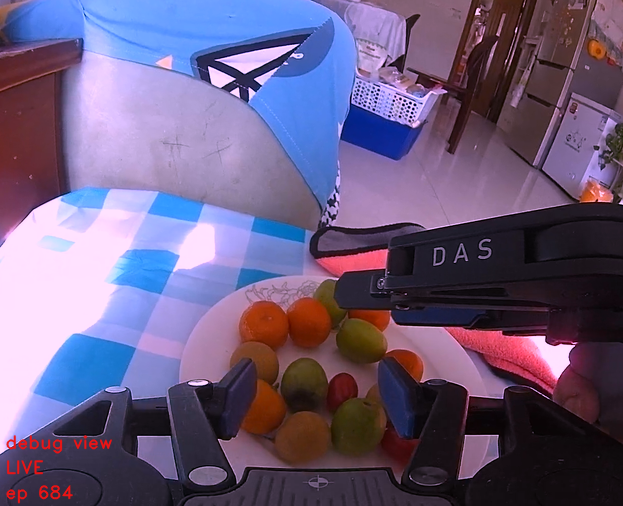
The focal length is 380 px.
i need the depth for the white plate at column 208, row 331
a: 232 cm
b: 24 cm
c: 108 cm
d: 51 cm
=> b
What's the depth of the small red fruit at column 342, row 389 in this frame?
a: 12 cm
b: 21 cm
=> b
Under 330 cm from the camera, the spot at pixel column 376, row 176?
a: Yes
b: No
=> a
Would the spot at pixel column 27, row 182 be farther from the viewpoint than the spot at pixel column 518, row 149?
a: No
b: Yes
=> a
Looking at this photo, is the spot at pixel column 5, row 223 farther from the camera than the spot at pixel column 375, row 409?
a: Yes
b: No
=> a
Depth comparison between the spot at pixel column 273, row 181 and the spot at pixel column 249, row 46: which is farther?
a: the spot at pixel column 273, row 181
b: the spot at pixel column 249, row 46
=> a
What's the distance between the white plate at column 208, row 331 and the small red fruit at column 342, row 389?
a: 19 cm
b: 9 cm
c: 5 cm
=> b
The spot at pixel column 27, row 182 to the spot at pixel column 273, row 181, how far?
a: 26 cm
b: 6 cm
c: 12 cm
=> a
